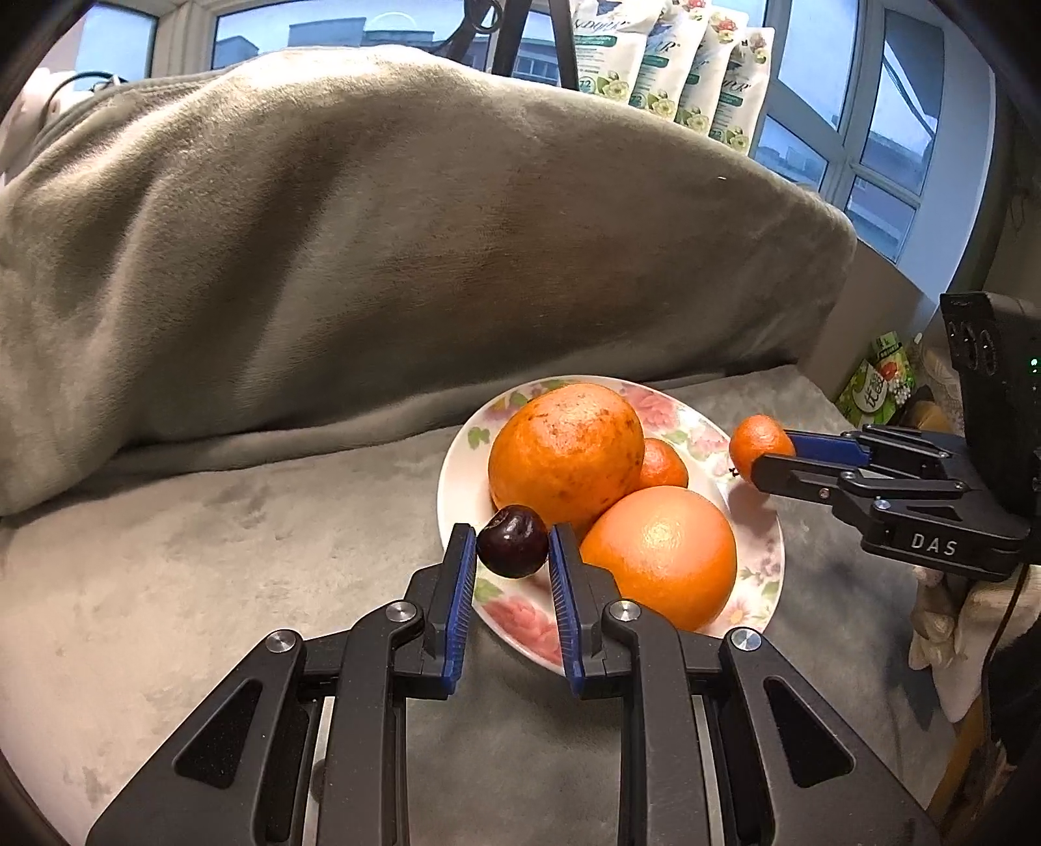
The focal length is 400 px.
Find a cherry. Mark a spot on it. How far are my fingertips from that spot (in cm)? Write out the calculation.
Where the fingertips would meet: pixel (511, 536), depth ≈ 13.1 cm
Cherry: pixel (512, 542), depth ≈ 12.1 cm
Ahead = object depth - fingertip depth = 12.1 - 13.1 = -1.0 cm
Right of the fingertips ≈ 0.0 cm
Down from the fingertips ≈ -0.1 cm
Total distance = √(ahead² + right² + down²) = √((-1.0)² + 0.0² + (-0.1)²) = 1.0 cm
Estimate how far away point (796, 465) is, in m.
0.146
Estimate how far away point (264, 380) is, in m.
0.176
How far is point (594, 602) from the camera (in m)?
0.084
